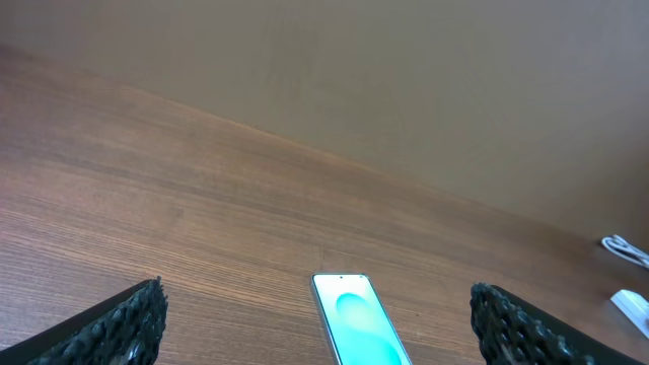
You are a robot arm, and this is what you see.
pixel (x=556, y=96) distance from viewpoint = 59cm
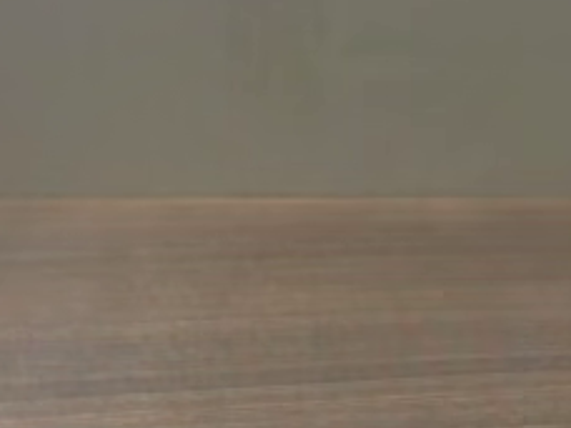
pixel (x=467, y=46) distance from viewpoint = 57cm
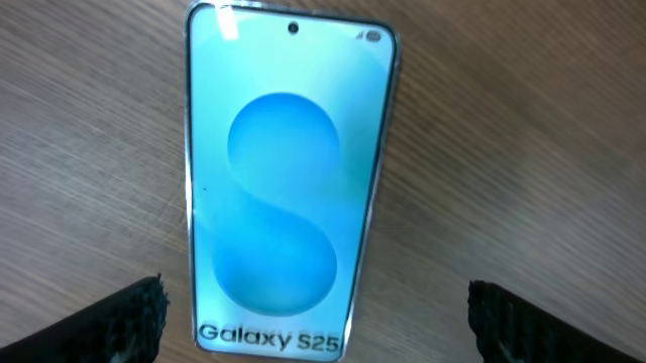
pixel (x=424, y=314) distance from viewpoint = 15cm
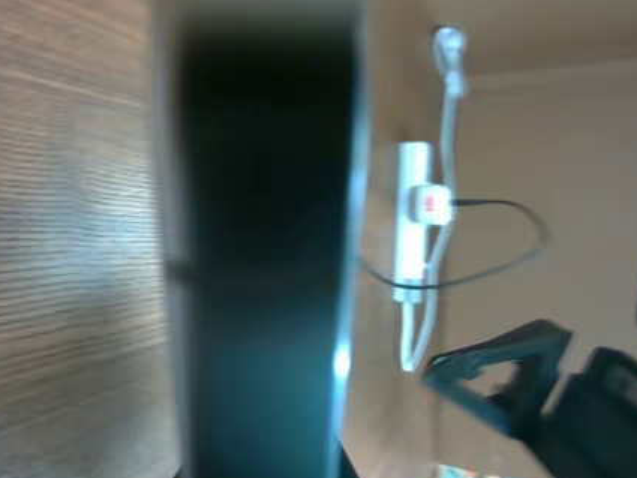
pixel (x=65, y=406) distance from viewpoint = 17cm
